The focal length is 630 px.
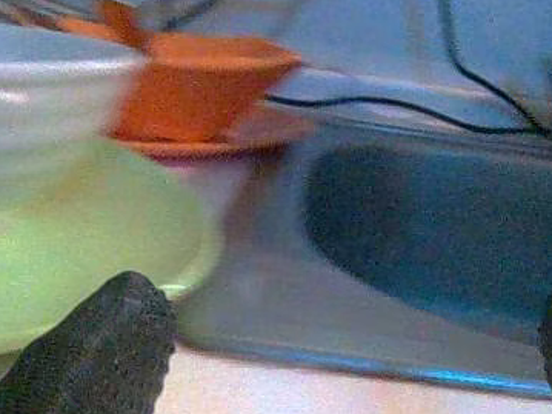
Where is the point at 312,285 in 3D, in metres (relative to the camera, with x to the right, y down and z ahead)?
(0.014, 0.029, 0.226)

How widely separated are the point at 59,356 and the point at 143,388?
0.018 metres

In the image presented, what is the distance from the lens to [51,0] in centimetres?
60.1

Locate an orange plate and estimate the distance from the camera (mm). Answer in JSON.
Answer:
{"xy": [226, 137], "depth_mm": 409}

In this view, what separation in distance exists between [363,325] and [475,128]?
0.435 m

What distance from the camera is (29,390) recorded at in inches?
2.73

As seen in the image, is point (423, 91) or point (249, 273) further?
point (423, 91)

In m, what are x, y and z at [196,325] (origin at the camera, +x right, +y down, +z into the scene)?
(-0.024, 0.036, 0.184)

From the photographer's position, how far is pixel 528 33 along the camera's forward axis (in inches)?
22.33

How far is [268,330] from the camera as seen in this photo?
18.8 centimetres

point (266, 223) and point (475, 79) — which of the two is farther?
point (475, 79)

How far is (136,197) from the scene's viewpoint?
10.21 inches

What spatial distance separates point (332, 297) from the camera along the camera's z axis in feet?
0.713

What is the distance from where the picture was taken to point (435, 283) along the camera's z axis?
0.544 meters

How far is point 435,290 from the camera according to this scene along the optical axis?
545 mm

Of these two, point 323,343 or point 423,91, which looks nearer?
point 323,343

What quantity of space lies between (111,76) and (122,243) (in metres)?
0.057

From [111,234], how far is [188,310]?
0.050 m
